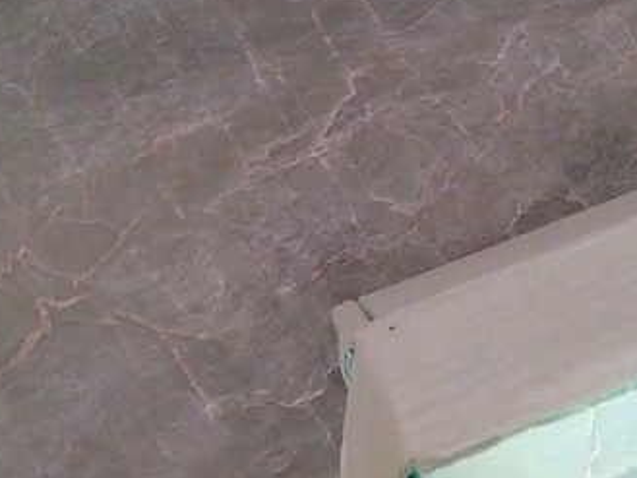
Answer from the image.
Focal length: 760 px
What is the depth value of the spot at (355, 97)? 21.6 cm.
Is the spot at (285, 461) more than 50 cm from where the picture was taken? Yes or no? No.
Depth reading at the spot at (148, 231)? 21.5 cm.
